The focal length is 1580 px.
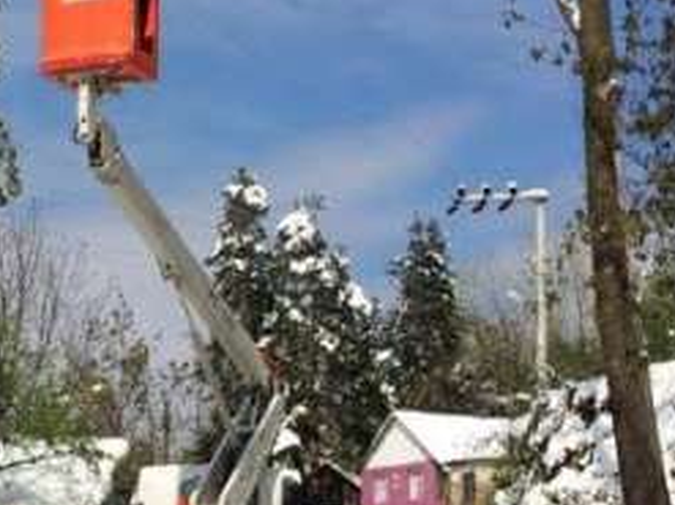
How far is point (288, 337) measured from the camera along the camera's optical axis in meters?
68.0

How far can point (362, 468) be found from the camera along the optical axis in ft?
232

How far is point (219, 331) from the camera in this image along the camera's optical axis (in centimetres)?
1657

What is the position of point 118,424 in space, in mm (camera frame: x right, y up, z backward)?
(-8768, -6924, -63047)

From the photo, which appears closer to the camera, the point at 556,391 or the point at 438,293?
the point at 556,391

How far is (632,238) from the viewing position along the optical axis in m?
11.2

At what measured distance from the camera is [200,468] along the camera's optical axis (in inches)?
657

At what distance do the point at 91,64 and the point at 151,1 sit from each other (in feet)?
2.23

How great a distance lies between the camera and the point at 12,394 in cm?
3107

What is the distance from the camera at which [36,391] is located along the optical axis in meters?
31.8

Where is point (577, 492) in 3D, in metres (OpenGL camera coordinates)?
(3.28, -3.31, -22.25)

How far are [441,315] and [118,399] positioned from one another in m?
21.7

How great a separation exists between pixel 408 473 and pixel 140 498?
4628cm

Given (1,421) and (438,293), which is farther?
(438,293)

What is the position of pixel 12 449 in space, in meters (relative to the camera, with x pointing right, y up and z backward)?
(-6.96, -4.23, -33.44)

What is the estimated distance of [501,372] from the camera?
7438 centimetres

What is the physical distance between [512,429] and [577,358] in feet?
32.8

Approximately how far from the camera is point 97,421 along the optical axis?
118ft

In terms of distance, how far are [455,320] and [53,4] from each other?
66.6 m

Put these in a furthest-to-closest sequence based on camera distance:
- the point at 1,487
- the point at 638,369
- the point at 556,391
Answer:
the point at 1,487 > the point at 556,391 > the point at 638,369

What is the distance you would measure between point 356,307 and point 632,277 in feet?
178

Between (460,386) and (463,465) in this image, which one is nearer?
(463,465)

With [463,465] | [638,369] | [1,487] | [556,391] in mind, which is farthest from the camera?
[463,465]
